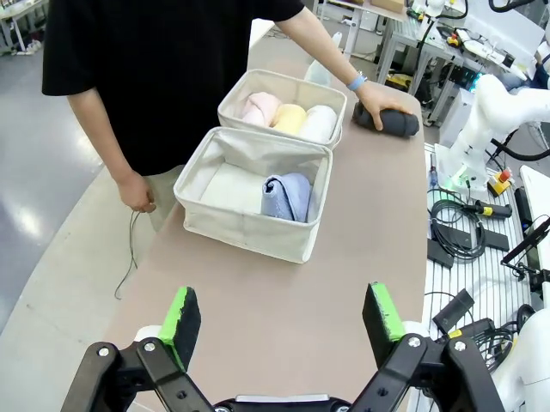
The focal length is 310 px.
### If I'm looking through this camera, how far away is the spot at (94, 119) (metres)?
About 0.556m.

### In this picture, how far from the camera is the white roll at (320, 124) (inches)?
About 29.3in.

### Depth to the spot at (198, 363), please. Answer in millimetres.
About 502mm.

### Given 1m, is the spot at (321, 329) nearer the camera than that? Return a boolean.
True

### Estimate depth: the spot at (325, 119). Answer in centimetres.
About 76.0cm.

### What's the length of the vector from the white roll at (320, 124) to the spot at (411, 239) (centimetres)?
About 35.9cm.

